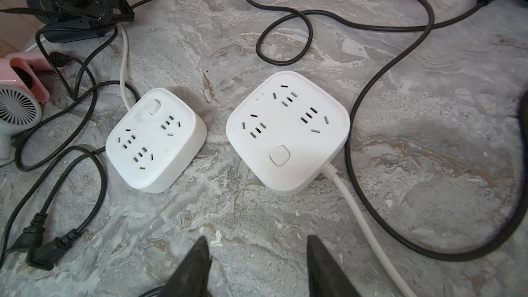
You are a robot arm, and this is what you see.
For the quickest grab of the white square power strip at (157, 138), should the gripper parked at the left or right edge of the picture be used? -> Left
Zoomed in at the top of this image and scrolling down, which of the white square power strip at (157, 138) or the black plug at (30, 239) comes into view first? -> The white square power strip
Which way, right or left in the image, would the white square power strip at (157, 138) be shoved if the black plug at (30, 239) were pushed straight into it? -> Right
Could a small rightward step, from the camera's view, help line the gripper up with the black plug at (30, 239)? -> No
If this image loads line by line from the bottom up, which of the black plug at (30, 239) or the white square power strip at (157, 138) appears on screen first? -> The black plug
